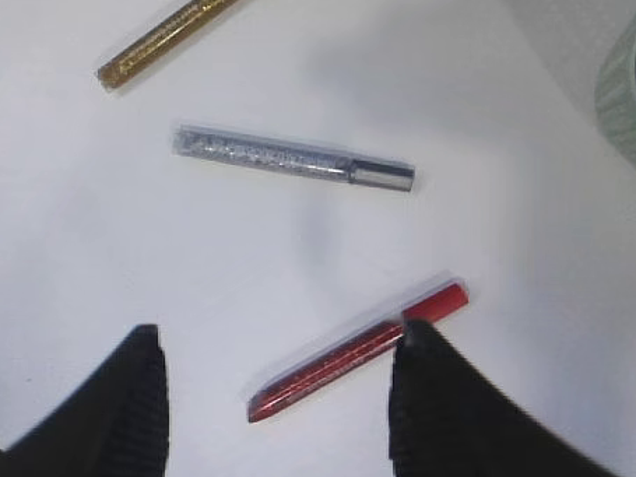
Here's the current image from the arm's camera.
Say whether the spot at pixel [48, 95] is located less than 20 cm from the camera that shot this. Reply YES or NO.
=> NO
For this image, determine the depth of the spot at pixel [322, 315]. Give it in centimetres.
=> 36.9 cm
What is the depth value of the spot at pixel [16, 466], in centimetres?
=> 7.7 cm
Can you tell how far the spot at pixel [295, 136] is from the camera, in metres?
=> 0.368 m
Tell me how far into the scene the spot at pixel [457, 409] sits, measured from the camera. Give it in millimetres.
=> 90 mm
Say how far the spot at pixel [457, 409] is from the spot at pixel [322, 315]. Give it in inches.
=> 11.1 in
